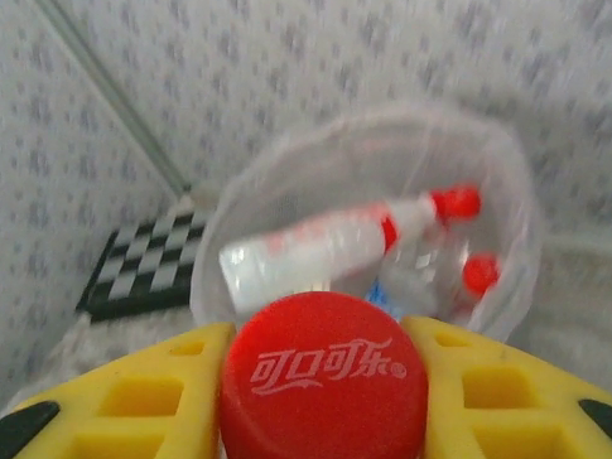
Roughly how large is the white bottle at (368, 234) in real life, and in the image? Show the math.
Physical span ~ 21.3 cm
Edge pixels: (227, 282), (478, 198)
Apparent span = sqrt((478 - 227)**2 + (282 - 198)**2) = 265 px
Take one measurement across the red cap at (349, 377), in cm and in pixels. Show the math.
Physical span ~ 2.9 cm
Edge pixels: (221, 377), (425, 377)
Apparent span = 425 - 221 = 204 px
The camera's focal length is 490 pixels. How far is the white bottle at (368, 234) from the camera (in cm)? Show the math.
Depth = focal length * physical span / apparent span = 490 * 21.3 / 265 = 39.4 cm
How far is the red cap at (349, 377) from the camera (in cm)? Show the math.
Depth = focal length * physical span / apparent span = 490 * 2.9 / 204 = 7.0 cm
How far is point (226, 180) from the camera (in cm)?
96.8
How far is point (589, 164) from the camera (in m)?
0.557
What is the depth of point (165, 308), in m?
0.769
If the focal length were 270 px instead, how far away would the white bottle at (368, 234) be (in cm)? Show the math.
Depth = focal length * physical span / apparent span = 270 * 21.3 / 265 = 21.7 cm
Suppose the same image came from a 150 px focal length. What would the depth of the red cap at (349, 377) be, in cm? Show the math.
Depth = focal length * physical span / apparent span = 150 * 2.9 / 204 = 2.1 cm
